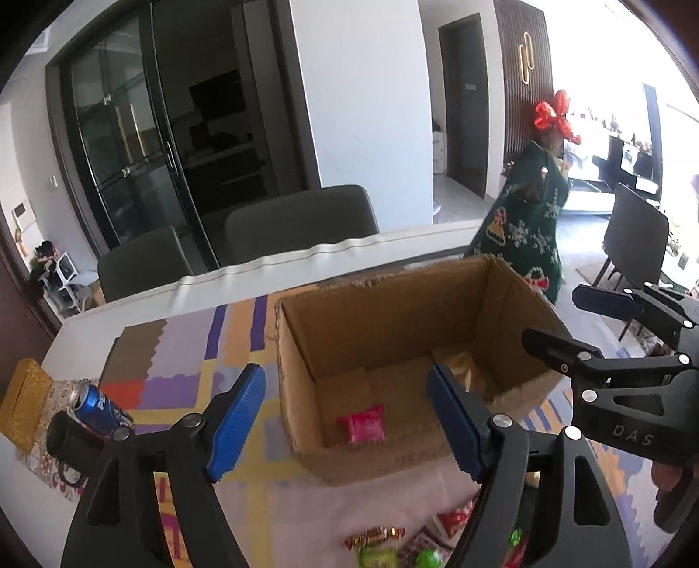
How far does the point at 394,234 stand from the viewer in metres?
0.624

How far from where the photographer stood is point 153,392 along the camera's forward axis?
0.349 meters

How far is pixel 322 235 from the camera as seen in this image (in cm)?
63.6

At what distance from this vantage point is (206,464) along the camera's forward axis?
0.190 feet

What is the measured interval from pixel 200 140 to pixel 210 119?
12.36 inches

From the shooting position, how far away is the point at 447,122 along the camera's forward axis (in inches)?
106.96

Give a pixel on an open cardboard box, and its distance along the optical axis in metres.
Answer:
[376, 315], 0.276 metres

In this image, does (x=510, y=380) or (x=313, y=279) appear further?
(x=313, y=279)

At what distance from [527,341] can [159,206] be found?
1752 millimetres

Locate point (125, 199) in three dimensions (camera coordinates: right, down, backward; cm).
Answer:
(-136.9, -60.2, -115.8)

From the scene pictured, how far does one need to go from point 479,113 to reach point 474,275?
10.376ft

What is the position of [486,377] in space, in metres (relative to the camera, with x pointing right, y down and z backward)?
(0.176, 0.102, -0.296)

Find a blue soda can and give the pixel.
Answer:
[102, 409]

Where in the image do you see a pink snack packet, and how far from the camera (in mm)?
(361, 425), 259 mm

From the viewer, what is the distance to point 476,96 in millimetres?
2154

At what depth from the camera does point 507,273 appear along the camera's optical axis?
0.242m

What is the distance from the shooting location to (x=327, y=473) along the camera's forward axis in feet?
0.578

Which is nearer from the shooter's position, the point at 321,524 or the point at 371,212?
the point at 321,524

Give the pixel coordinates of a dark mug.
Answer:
(66, 441)

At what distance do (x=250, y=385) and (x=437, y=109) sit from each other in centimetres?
386.0
